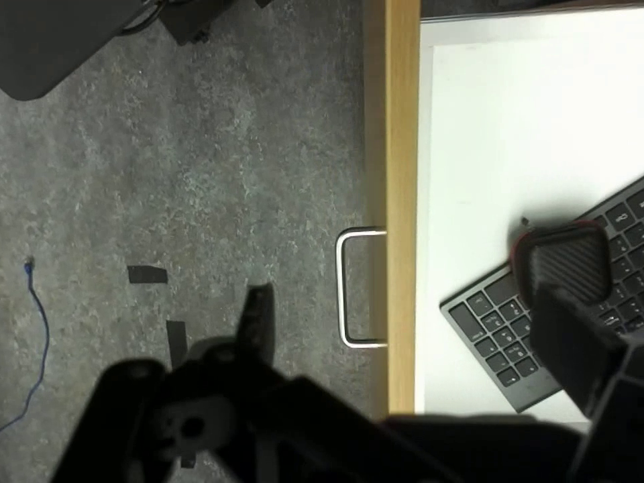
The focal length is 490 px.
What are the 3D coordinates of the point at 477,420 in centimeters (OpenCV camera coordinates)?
(3.1, 3.6, 9.9)

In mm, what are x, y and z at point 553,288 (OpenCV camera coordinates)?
(71, 14, 154)

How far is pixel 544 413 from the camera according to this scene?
48.2 centimetres

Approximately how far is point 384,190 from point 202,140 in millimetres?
885

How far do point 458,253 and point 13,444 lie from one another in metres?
1.571

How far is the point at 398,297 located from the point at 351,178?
0.840 metres

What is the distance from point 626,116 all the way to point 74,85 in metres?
1.071

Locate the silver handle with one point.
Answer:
(341, 289)

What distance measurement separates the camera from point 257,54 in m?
1.052

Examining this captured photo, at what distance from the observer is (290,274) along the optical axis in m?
1.233

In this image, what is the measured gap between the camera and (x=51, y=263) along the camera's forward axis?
1229mm

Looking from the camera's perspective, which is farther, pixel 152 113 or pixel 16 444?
pixel 16 444

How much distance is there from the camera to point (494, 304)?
439 mm

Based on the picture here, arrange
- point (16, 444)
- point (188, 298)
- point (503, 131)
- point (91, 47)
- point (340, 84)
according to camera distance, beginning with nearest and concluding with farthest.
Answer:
point (91, 47) → point (503, 131) → point (340, 84) → point (188, 298) → point (16, 444)

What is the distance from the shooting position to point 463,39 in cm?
28.8

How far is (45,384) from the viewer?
1.365m

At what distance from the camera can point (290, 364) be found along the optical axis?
1.325m

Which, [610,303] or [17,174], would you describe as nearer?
[610,303]
